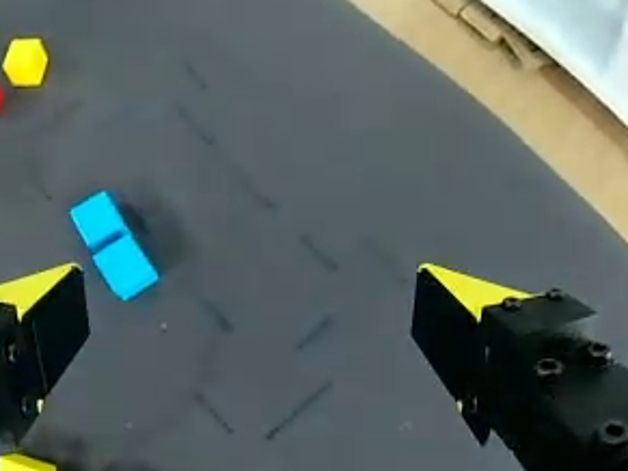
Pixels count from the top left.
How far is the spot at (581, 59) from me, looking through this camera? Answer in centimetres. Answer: ~121.1 centimetres.
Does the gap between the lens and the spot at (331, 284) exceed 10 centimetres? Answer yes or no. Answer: Yes.
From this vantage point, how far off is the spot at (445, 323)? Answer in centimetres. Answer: ~10.4 centimetres.
